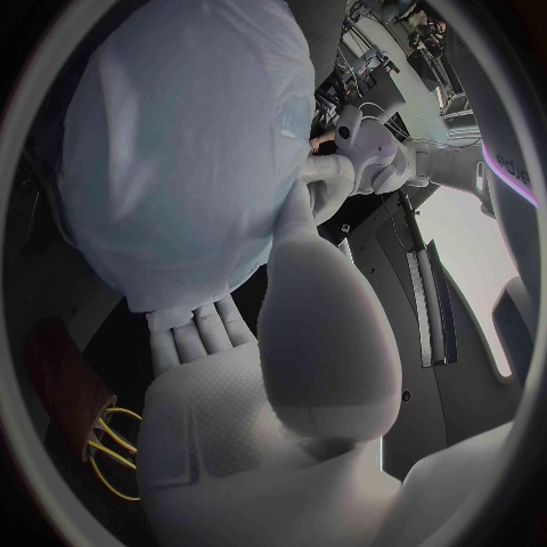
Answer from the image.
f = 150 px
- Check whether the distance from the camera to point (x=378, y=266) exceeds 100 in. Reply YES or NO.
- NO
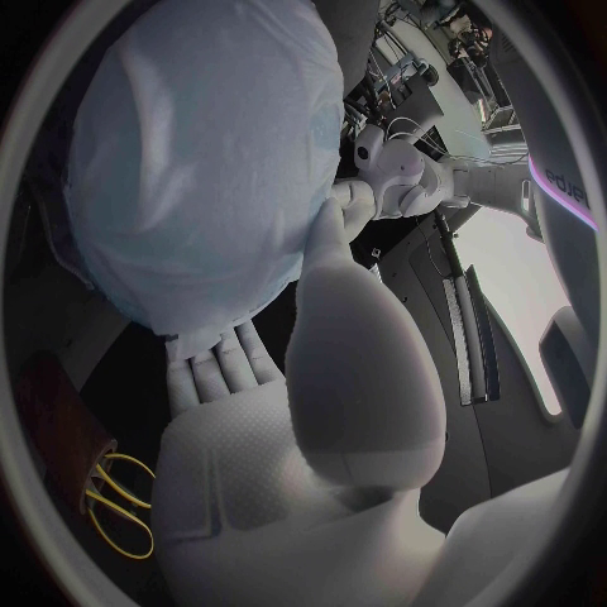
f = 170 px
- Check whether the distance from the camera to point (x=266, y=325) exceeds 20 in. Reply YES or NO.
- YES
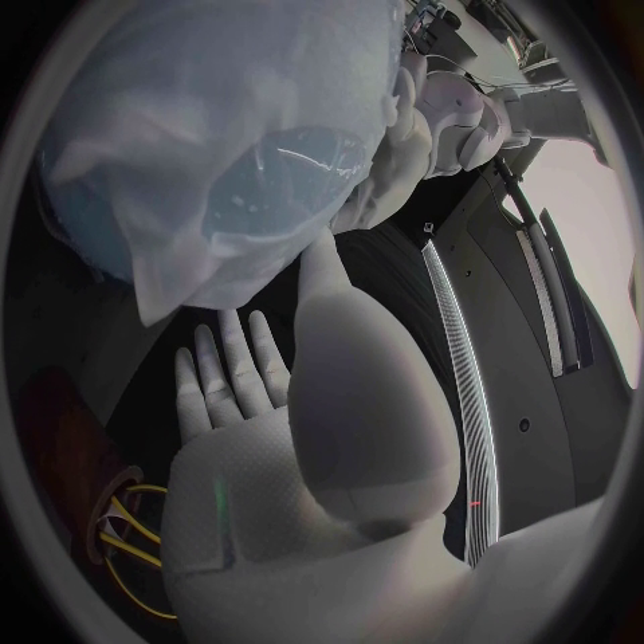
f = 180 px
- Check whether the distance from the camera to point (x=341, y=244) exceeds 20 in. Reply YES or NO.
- YES
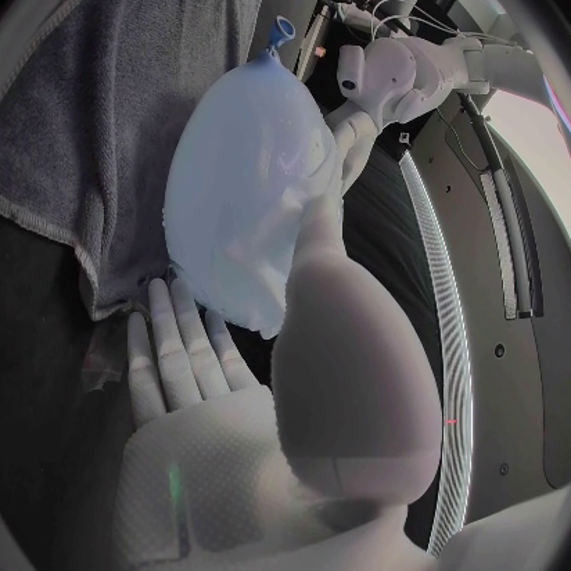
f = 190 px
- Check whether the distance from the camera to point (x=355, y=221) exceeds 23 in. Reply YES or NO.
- YES
